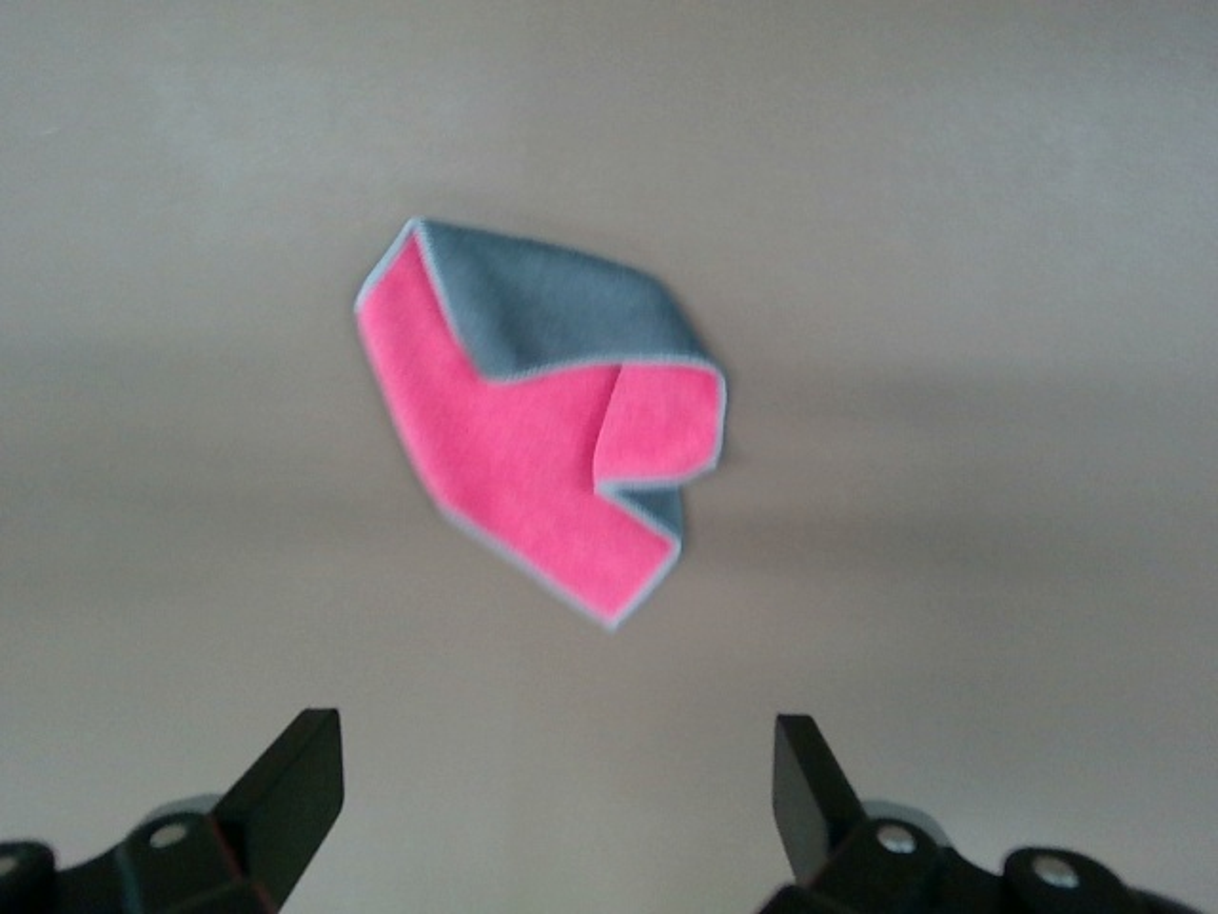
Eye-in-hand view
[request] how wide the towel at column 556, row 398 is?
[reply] about 21.5 cm
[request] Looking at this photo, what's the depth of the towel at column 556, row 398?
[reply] about 43.5 cm
